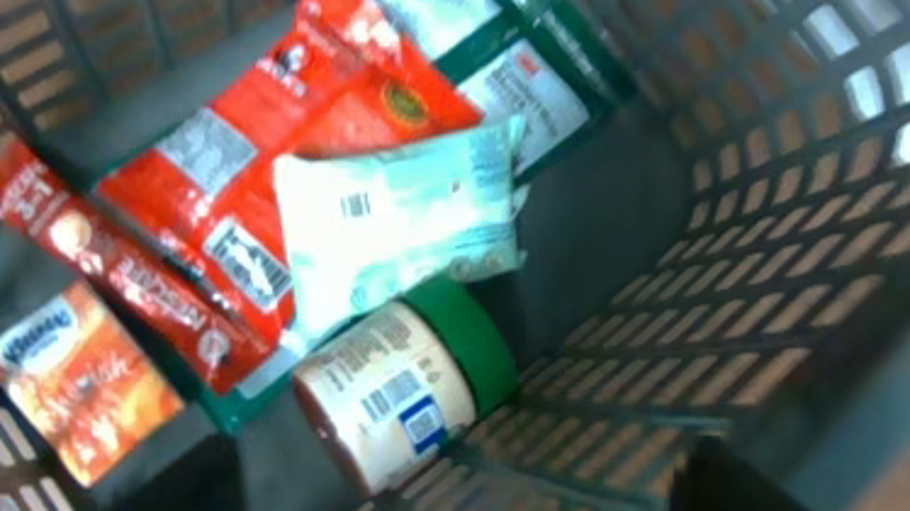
If the camera photo were rotated 180 degrees, which side of the packet seen at (71, 368) would the green lid appear on: left or right?
(A) right
(B) left
=> (B)
If the photo were rotated 180 degrees, which side of the packet seen at (71, 368) would the green lid be on, left or right?
(A) right
(B) left
=> (B)
